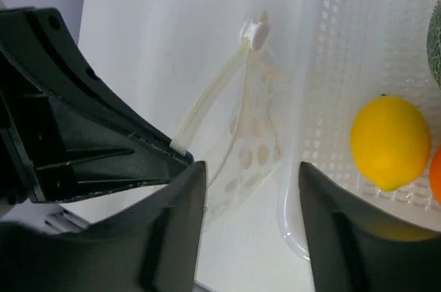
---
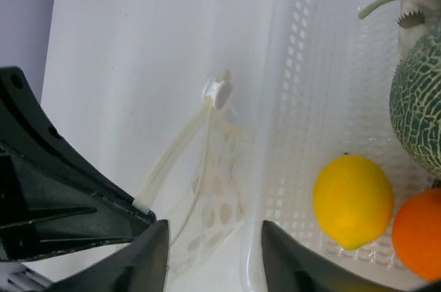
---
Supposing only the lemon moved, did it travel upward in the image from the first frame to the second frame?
no

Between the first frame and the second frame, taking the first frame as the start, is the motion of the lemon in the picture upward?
no

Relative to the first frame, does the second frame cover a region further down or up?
up

